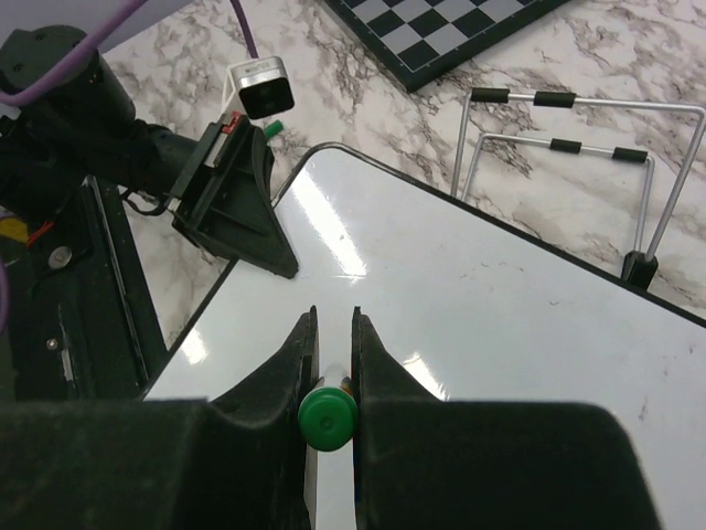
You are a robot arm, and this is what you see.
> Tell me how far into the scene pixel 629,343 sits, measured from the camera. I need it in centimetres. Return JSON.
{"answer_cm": 28.3}
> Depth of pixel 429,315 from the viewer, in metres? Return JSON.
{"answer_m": 0.311}
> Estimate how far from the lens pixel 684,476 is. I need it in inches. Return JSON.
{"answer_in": 9.8}
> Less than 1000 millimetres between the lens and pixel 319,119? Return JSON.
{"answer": true}
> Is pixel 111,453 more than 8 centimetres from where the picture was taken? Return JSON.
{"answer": false}
